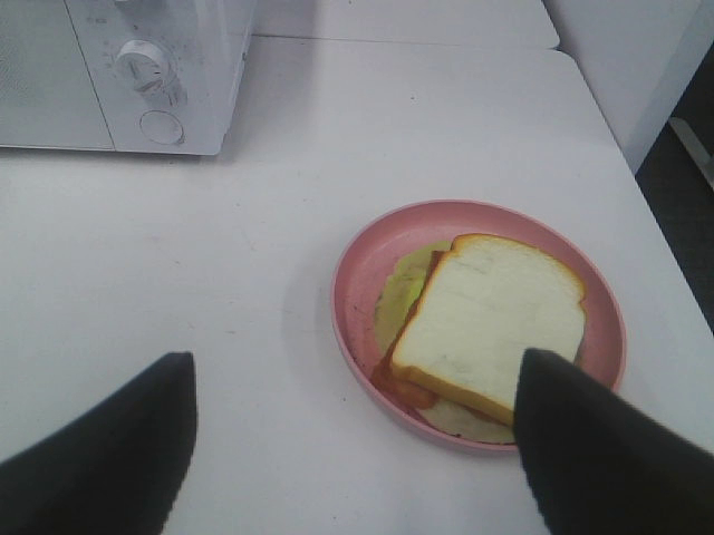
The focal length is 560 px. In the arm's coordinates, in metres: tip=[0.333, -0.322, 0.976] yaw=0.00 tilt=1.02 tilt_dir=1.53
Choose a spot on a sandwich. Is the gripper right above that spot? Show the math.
Sandwich: pixel (464, 303)
Where the gripper would land: below the picture
Offset right in the picture ≈ 0.091 m
Offset up in the picture ≈ 0.147 m
Picture right, in the arm's axes = (cos(yaw), sin(yaw)) = (cos(0.00), sin(0.00)) = (1.000, 0.000)
Picture up, in the arm's axes = (-sin(yaw), cos(yaw)) = (0.000, 1.000)
Move = offset right × picture right + offset up × picture up = 0.091 × (1.000, 0.000) + 0.147 × (0.000, 1.000) = (0.091, 0.147) m
Goal = tip + move = (0.333, -0.322) + (0.091, 0.147) = (0.424, -0.175) m
Distance to move = √(0.091² + 0.147²) = 0.173 m
Lined up (within 0.02 m)? 0.173 ≥ 0.02, so no
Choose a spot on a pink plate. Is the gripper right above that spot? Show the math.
Pink plate: pixel (413, 227)
Where the gripper would land: below the picture
Offset right in the picture ≈ 0.070 m
Offset up in the picture ≈ 0.243 m
Picture right, in the arm's axes = (cos(yaw), sin(yaw)) = (cos(0.00), sin(0.00)) = (1.000, 0.000)
Picture up, in the arm's axes = (-sin(yaw), cos(yaw)) = (0.000, 1.000)
Move = offset right × picture right + offset up × picture up = 0.070 × (1.000, 0.000) + 0.243 × (0.000, 1.000) = (0.070, 0.243) m
Goal = tip + move = (0.333, -0.322) + (0.070, 0.243) = (0.403, -0.079) m
Distance to move = √(0.070² + 0.243²) = 0.253 m
Lined up (within 0.02 m)? 0.253 ≥ 0.02, so no
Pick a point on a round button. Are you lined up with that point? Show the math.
Round button: pixel (162, 127)
Where the gripper would land: below the picture
Offset right in the picture ≈ -0.146 m
Offset up in the picture ≈ 0.330 m
Picture right, in the arm's axes = (cos(yaw), sin(yaw)) = (cos(0.00), sin(0.00)) = (1.000, 0.000)
Picture up, in the arm's axes = (-sin(yaw), cos(yaw)) = (0.000, 1.000)
Move = offset right × picture right + offset up × picture up = -0.146 × (1.000, 0.000) + 0.330 × (0.000, 1.000) = (-0.146, 0.330) m
Goal = tip + move = (0.333, -0.322) + (-0.146, 0.330) = (0.187, 0.008) m
Distance to move = √((-0.146)² + 0.330²) = 0.361 m
Lined up (within 0.02 m)? 0.361 ≥ 0.02, so no
